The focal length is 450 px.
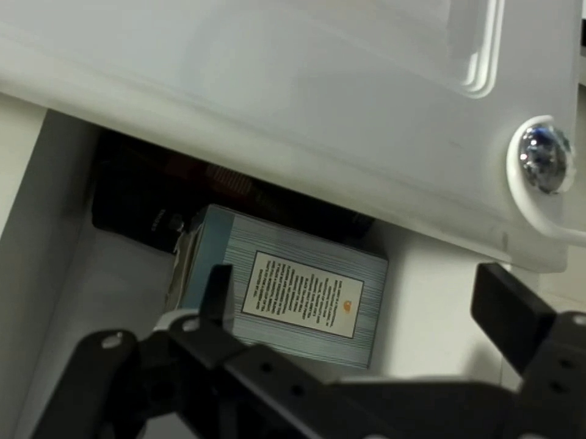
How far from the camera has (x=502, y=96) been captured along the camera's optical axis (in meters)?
0.208

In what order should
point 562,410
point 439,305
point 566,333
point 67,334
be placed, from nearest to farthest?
1. point 562,410
2. point 566,333
3. point 439,305
4. point 67,334

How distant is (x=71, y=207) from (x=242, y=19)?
21.0 centimetres

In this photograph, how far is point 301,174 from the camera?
0.169 m

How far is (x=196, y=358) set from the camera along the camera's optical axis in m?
0.101

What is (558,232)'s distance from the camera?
0.195 meters

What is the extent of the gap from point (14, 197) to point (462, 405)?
0.168 metres

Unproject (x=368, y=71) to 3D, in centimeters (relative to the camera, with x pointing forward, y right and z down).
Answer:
(18.2, 3.0, -6.0)

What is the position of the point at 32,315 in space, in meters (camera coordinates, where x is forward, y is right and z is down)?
(0.283, -0.169, 0.063)

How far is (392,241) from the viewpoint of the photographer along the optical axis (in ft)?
1.033

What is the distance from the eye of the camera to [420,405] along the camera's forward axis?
3.54 inches

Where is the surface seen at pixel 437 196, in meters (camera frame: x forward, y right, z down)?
(0.189, 0.060, -0.010)

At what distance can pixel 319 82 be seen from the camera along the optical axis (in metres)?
0.173

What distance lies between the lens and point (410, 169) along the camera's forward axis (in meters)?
0.185

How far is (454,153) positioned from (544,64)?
7.3cm

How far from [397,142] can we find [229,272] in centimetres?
8.7

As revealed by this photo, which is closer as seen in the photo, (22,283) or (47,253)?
(22,283)

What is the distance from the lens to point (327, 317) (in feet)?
0.965

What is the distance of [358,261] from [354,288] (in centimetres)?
1.8

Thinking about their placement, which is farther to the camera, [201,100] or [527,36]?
[527,36]

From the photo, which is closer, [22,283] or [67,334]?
[22,283]

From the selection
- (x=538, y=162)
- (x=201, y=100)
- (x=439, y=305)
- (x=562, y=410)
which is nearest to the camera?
(x=562, y=410)
